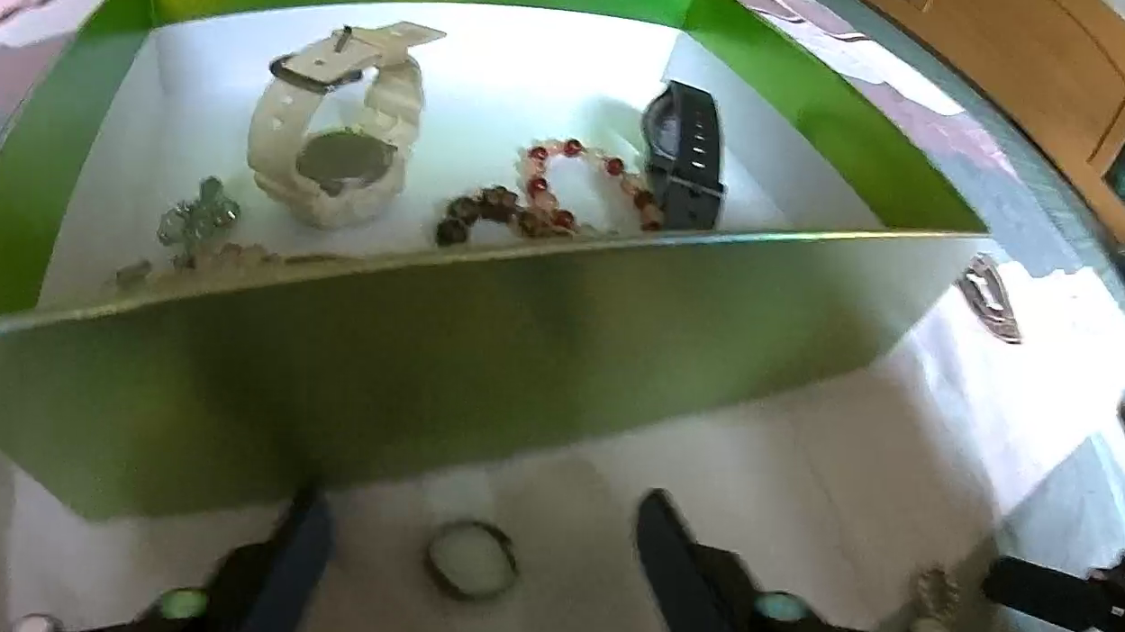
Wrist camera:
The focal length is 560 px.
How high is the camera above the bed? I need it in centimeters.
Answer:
approx. 12.3cm
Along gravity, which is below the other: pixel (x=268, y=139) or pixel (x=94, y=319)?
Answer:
pixel (x=268, y=139)
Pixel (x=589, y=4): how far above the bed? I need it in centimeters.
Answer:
approx. 4.2cm
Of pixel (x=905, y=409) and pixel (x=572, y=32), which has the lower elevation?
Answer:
pixel (x=905, y=409)
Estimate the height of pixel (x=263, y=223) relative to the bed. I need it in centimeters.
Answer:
approx. 0.0cm
